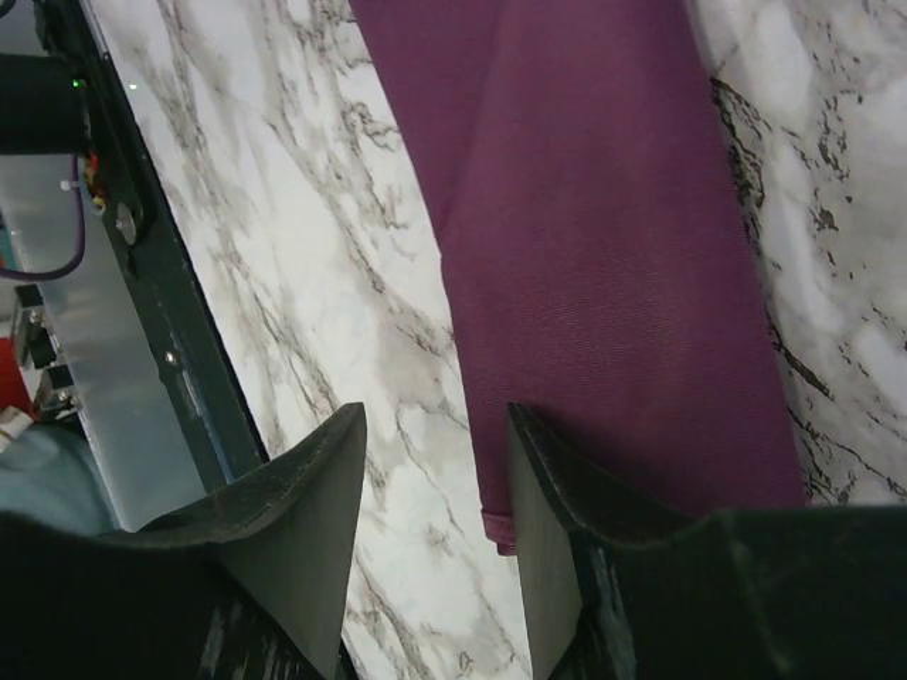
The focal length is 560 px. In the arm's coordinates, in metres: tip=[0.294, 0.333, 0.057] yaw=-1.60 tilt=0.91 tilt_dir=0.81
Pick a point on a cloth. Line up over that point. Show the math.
Cloth: pixel (559, 121)
Going straight down, the gripper lands at: (465, 402)
Offset right in the picture ≈ 0.022 m
Offset up in the picture ≈ 0.074 m
Picture right, in the arm's axes = (cos(yaw), sin(yaw)) = (cos(-1.60), sin(-1.60)) = (-0.029, -1.000)
Picture up, in the arm's axes = (-sin(yaw), cos(yaw)) = (1.000, -0.029)
Move = offset right × picture right + offset up × picture up = 0.022 × (-0.029, -1.000) + 0.074 × (1.000, -0.029) = (0.073, -0.024) m
New position = tip + move = (0.294, 0.333) + (0.073, -0.024) = (0.367, 0.309) m
Length of the move = √(0.073² + (-0.024)²) = 0.077 m
Lined up to begin with (within 0.02 m)? 0.077 ≥ 0.02, so no
